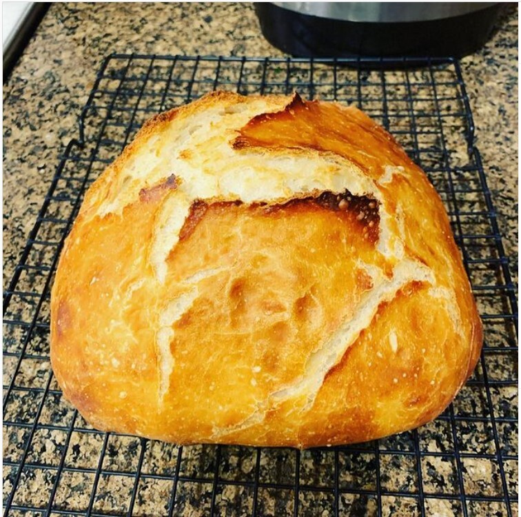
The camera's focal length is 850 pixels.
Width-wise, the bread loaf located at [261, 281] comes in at 22 centimeters.
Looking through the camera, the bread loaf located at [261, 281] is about 43 centimeters away.
